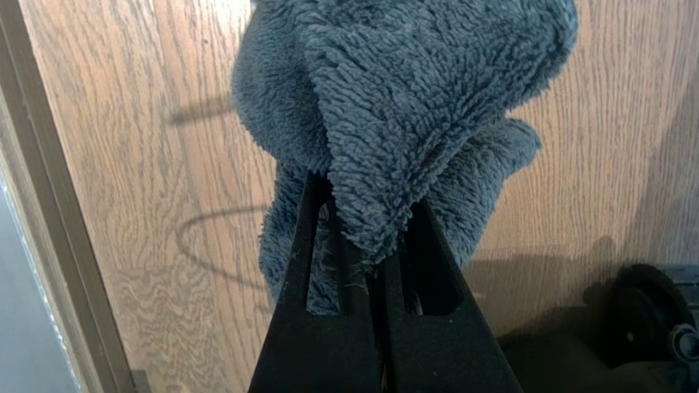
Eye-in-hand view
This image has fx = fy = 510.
How far is the spot at pixel (140, 149) from me, looking through this camera?
(A) 48.3 cm
(B) 26.8 cm
(A)
How far is the spot at pixel (599, 5) from me, looking through this camera?
(A) 44.7 cm
(B) 21.1 cm
(C) 65.1 cm
(D) 30.7 cm
(A)
How far is the spot at pixel (40, 50) from me, looking through this camera?
(A) 25.8 cm
(B) 43.6 cm
(C) 15.2 cm
(D) 73.9 cm
(B)
How far is the spot at pixel (90, 142) from me, looking through this camera?
(A) 99.4 cm
(B) 207.4 cm
(C) 432.8 cm
(D) 47.6 cm
(D)
How far is the spot at pixel (31, 122) from me, looking through this camera?
(A) 76.1 cm
(B) 42.9 cm
(B)
How far is the spot at pixel (109, 196) from me, looking through this camera?
(A) 50.1 cm
(B) 73.2 cm
(A)
How far away does the spot at pixel (241, 265) sit from the point where this was shot?
(A) 54.3 cm
(B) 32.5 cm
(C) 151.7 cm
(D) 90.8 cm
(A)
